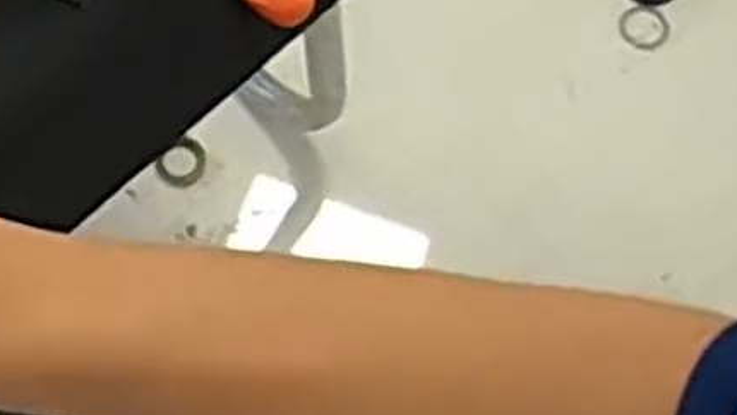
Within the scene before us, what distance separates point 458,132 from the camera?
120.3 centimetres

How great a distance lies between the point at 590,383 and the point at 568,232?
841mm

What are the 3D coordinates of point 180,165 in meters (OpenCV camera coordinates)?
(-0.150, -0.034, 1.074)

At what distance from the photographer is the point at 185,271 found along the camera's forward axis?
35.2 centimetres

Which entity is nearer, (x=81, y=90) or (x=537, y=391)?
(x=537, y=391)

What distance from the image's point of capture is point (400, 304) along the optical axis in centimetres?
34.9

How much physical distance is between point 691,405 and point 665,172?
79.6cm

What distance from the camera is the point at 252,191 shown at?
1.067 meters

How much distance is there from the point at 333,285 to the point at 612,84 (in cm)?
80.8

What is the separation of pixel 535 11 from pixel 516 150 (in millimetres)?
122

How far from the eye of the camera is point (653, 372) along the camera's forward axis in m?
0.350

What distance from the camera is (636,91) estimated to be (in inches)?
44.38

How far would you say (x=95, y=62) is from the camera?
25.29 inches

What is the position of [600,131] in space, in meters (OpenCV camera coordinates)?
(0.187, -0.063, 1.131)

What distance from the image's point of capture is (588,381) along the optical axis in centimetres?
34.7

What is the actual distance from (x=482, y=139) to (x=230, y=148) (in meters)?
0.239

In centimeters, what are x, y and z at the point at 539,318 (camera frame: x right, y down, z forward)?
(4.2, 2.8, 35.0)

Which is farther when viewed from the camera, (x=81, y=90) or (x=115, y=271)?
(x=81, y=90)

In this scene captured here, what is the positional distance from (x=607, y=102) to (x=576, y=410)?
0.803m

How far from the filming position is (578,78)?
112.7 centimetres
